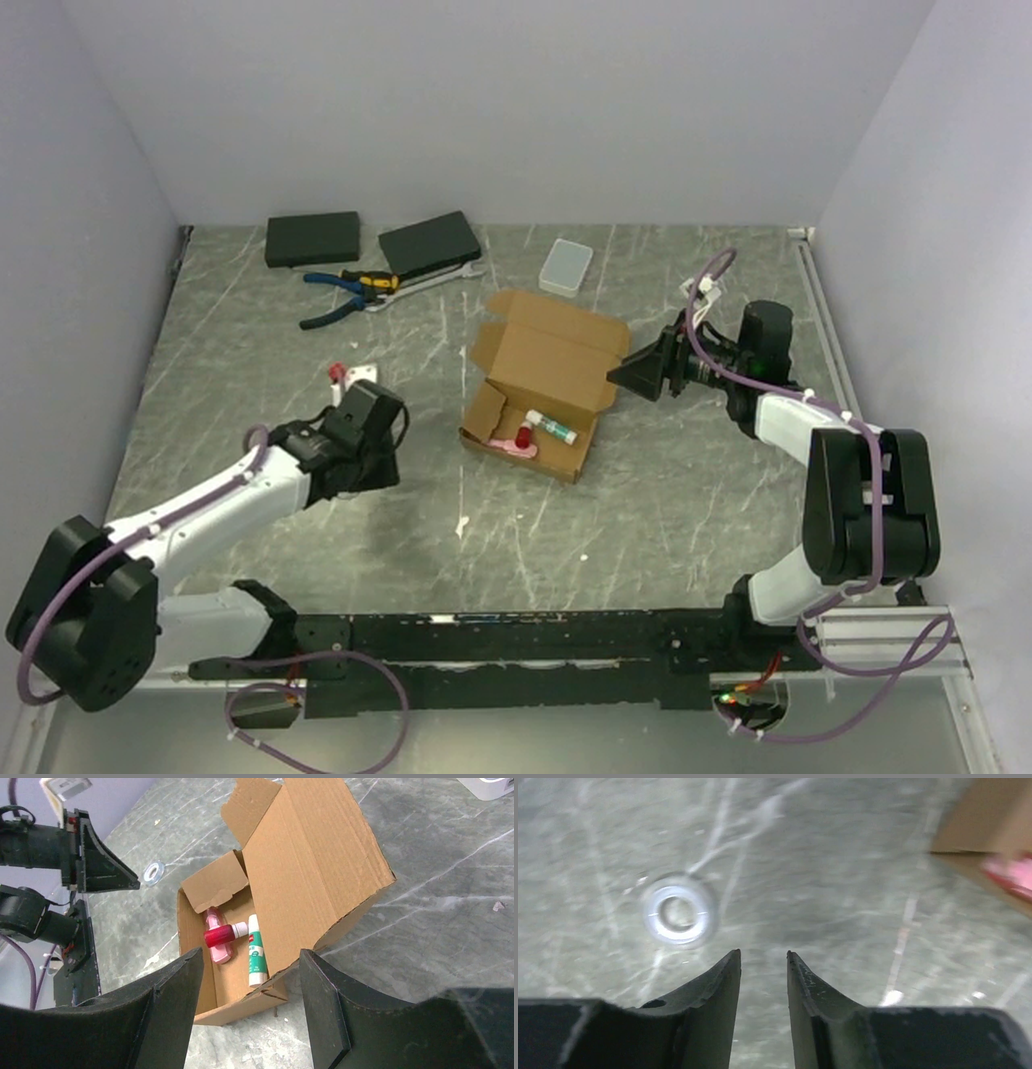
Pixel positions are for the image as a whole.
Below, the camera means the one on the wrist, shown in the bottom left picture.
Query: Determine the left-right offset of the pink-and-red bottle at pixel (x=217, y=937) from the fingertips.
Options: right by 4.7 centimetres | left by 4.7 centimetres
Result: left by 4.7 centimetres
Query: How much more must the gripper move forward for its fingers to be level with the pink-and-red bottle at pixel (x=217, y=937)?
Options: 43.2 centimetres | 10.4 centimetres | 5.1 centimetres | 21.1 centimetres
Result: 10.4 centimetres
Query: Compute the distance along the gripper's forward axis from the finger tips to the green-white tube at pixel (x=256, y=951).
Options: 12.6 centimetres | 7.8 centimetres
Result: 7.8 centimetres
